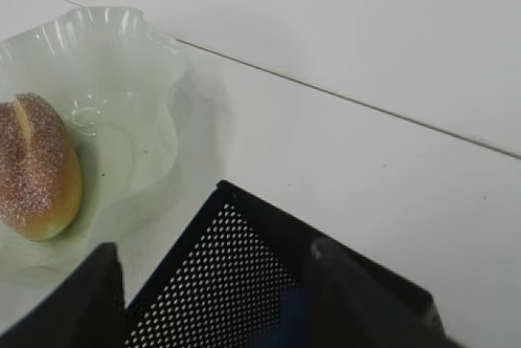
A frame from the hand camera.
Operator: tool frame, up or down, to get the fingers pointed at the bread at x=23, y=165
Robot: down
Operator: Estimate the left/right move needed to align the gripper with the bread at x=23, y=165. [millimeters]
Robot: 108 mm left
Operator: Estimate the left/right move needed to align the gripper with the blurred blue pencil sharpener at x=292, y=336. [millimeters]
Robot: 34 mm right
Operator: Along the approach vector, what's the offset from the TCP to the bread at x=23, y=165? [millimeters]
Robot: approx. 177 mm
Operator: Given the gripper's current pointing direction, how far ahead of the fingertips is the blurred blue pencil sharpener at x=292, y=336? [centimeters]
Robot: approx. 5.7 cm
